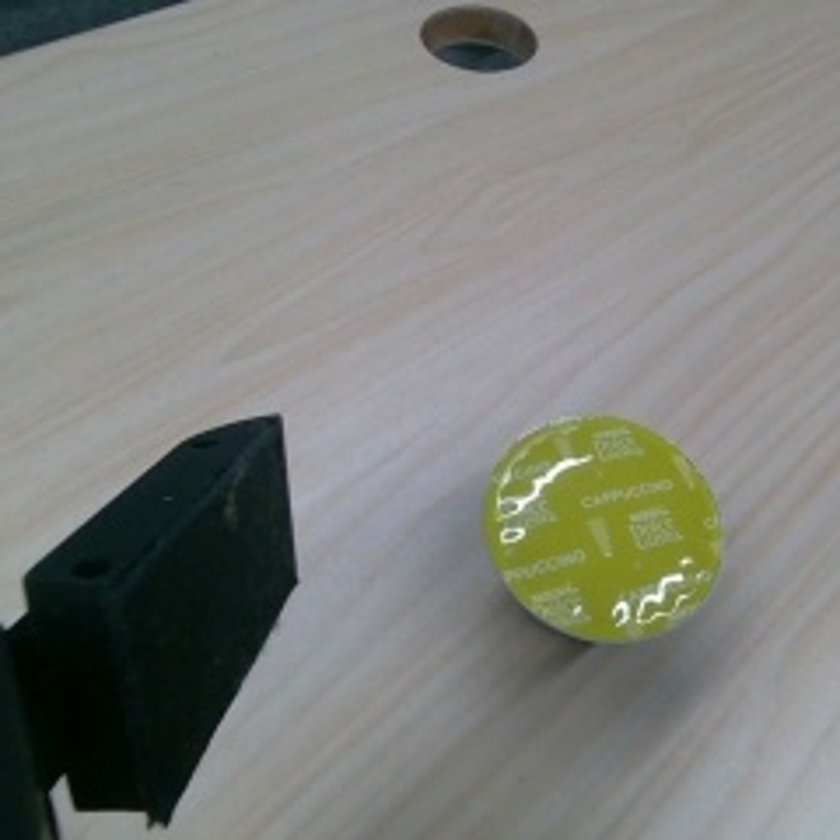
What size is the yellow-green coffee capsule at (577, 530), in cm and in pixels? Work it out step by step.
True span ≈ 5.1 cm
Endpoints: (484, 530), (719, 530)
Span in pixels = 719 − 484 = 235 px
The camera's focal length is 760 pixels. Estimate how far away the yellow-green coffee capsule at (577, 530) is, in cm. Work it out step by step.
Depth = focal length × true span / span in pixels = 760 × 5.1 / 235 = 16.5 cm
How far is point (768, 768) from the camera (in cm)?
17.5
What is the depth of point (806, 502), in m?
0.215
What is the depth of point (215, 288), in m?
0.233
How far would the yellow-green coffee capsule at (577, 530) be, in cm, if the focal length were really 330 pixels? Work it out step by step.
Depth = focal length × true span / span in pixels = 330 × 5.1 / 235 = 7.2 cm
